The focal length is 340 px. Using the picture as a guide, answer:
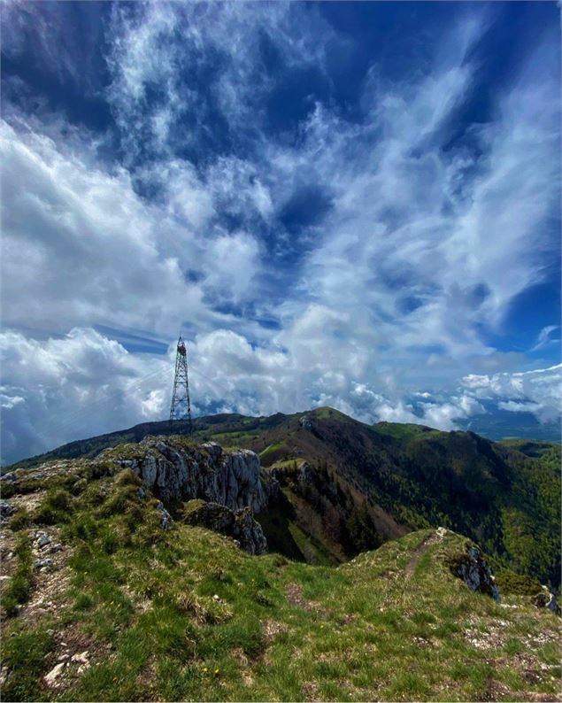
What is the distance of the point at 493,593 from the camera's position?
34062 mm

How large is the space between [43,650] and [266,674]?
22.9 ft

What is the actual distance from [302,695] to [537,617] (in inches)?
579

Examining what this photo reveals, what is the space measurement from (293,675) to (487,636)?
28.9 ft

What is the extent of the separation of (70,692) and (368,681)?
853 centimetres

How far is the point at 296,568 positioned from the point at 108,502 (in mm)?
13601

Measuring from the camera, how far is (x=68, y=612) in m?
12.7

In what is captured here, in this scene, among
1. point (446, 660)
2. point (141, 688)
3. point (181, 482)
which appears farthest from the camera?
point (181, 482)

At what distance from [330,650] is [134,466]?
3775 cm

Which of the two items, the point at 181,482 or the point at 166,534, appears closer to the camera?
the point at 166,534

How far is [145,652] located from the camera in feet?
36.4

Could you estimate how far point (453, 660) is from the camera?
1170cm

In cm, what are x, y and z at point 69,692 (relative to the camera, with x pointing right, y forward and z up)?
(-578, 938, -932)

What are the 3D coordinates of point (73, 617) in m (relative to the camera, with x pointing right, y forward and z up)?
(-7.53, 12.45, -9.63)

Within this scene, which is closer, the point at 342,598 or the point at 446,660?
the point at 446,660

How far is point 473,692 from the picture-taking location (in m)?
9.88

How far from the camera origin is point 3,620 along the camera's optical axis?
12.1 metres

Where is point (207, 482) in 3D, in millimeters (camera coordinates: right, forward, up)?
(-15968, 74688, -28378)

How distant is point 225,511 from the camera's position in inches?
1704

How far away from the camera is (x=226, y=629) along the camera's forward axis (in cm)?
1310

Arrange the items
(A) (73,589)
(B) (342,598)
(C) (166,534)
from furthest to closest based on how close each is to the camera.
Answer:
(C) (166,534) → (B) (342,598) → (A) (73,589)

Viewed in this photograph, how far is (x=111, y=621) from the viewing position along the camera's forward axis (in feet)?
41.1
